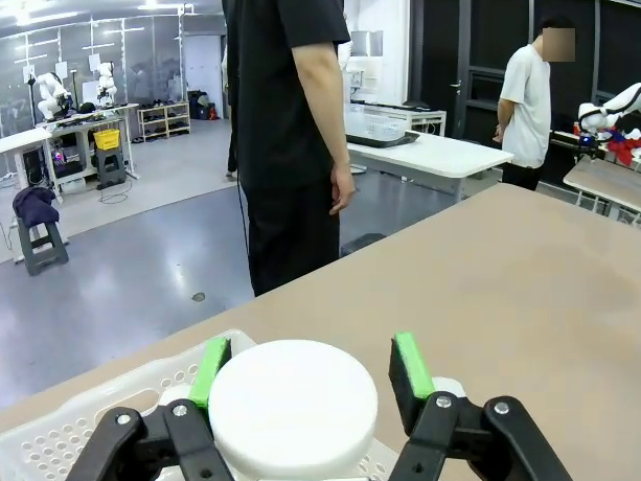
The spot at pixel (271, 191) from the spot at pixel (271, 467), distance (centimetres)? Return JSON.
Answer:
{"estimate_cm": 90.7}
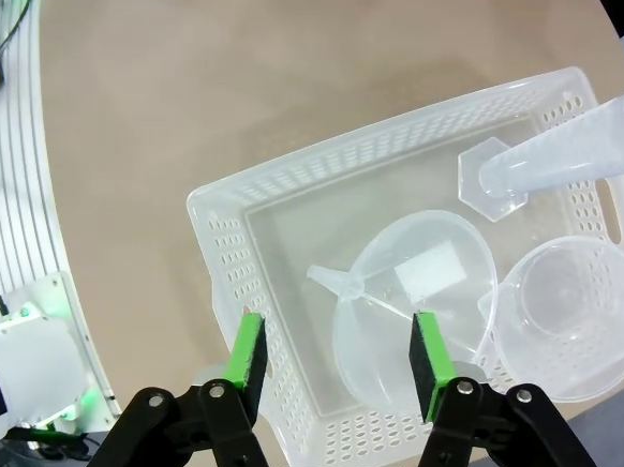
The spot at pixel (550, 53) from the spot at pixel (325, 422), distance (centimetres)? Return JSON.
Answer:
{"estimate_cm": 38.3}
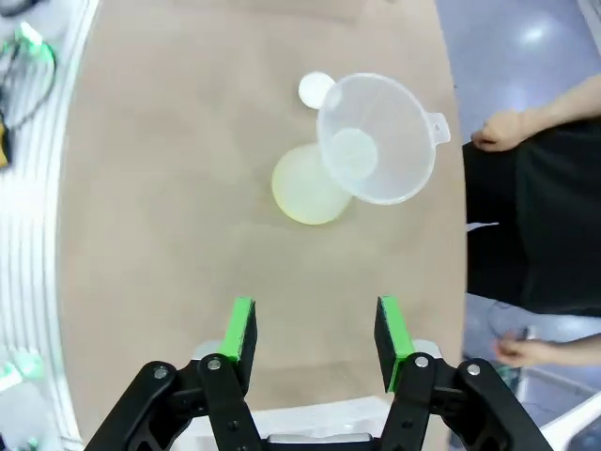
The spot at pixel (53, 134) from the spot at pixel (220, 326), distance (centimetres)? Return JSON.
Answer:
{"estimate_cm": 47.4}
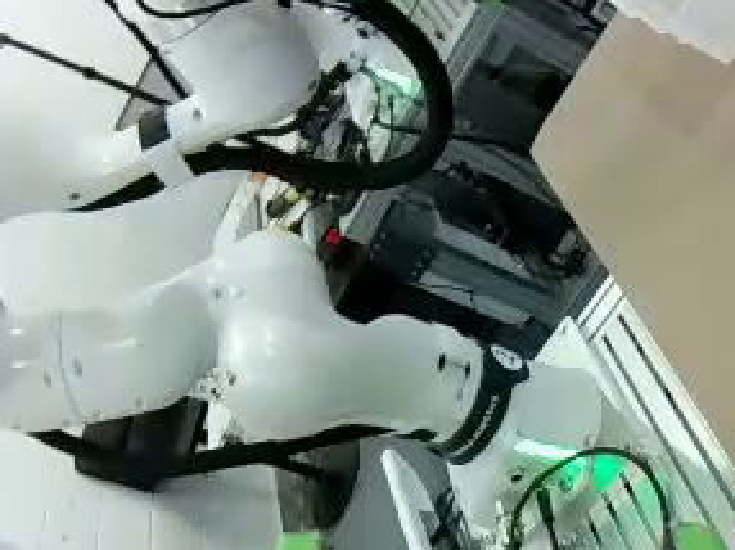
The spot at pixel (227, 21) from the spot at pixel (16, 474), distance (centimetres)? Return JSON.
Answer:
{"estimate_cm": 224.5}
